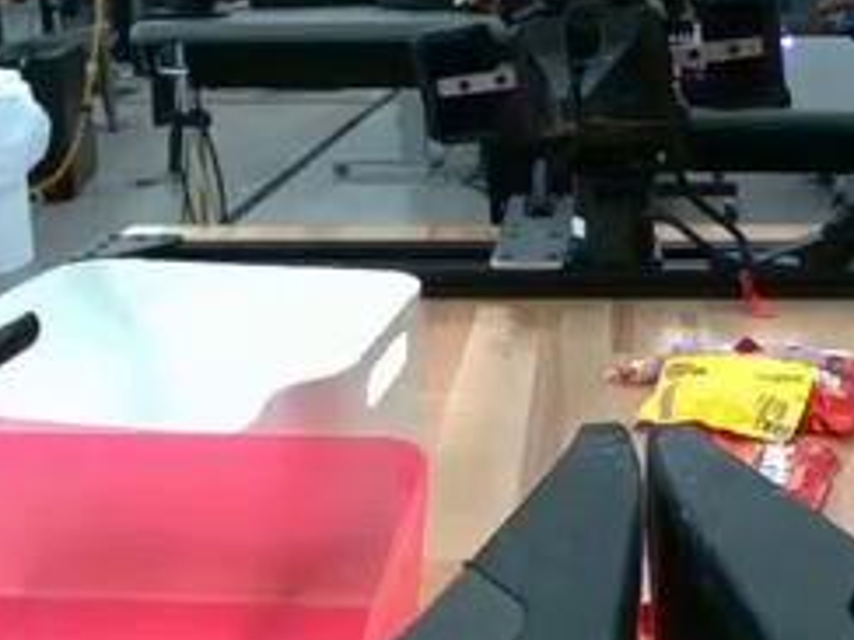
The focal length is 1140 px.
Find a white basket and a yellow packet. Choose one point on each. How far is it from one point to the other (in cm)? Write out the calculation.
White basket: at (183, 347), depth: about 59.6 cm
Yellow packet: at (726, 389), depth: about 58.7 cm
Gap across the image: about 28.4 cm
Depth gap = 59.6 - 58.7 = 0.9 cm
Total distance = sqrt(gap across the image^2 + depth gap^2) = sqrt(28.4^2 + 0.9^2) = 28.4 cm
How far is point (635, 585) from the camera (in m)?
0.074
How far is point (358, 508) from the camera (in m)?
0.423
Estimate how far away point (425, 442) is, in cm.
56.9
